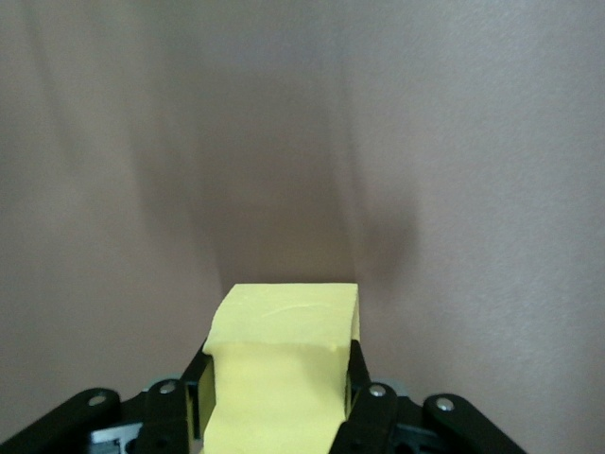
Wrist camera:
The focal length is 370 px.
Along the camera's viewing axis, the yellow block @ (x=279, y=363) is 0.133 metres out.
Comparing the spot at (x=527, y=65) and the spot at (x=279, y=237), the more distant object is the spot at (x=279, y=237).
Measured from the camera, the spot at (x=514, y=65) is 0.150 metres away.
